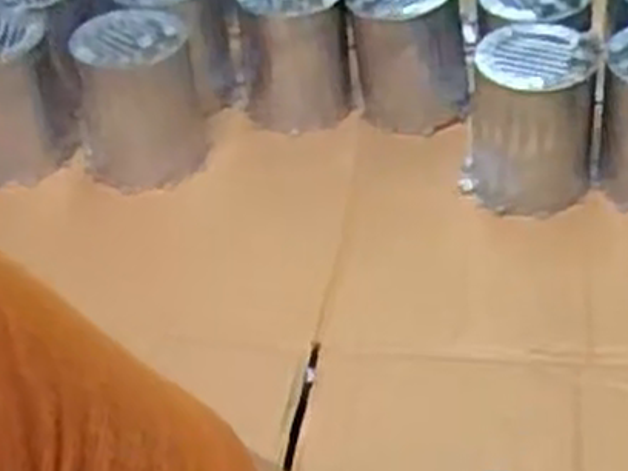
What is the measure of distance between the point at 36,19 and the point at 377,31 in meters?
0.268

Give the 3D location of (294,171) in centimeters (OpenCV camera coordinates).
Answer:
(-1.6, -5.2, 97.9)

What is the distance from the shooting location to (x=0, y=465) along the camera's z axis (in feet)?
0.835

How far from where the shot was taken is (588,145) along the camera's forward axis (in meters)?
0.870

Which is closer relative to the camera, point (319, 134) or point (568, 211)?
point (568, 211)

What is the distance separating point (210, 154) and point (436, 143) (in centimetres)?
18.7

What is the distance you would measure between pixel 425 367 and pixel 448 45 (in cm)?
31.7

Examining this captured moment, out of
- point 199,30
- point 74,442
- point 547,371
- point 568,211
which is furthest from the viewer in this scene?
point 199,30

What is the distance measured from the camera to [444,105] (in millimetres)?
987

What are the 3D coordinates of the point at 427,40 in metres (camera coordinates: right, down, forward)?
(0.090, -0.155, 0.946)

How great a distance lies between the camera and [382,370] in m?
0.788

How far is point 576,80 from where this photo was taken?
2.680 ft

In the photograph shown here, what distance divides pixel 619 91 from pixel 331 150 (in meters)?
0.260

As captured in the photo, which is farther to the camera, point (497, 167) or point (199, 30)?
point (199, 30)

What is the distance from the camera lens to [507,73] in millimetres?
824

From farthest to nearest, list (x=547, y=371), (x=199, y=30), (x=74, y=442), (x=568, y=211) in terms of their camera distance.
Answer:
(x=199, y=30) → (x=568, y=211) → (x=547, y=371) → (x=74, y=442)

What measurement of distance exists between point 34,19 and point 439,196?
34.6 cm

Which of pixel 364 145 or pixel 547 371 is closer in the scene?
pixel 547 371

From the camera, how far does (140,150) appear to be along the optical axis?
980mm

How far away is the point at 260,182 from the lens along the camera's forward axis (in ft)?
3.209

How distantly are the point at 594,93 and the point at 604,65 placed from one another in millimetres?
33

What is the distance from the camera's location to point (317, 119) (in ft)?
3.244

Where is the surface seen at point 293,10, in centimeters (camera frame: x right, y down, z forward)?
(-1.6, -17.9, 94.5)
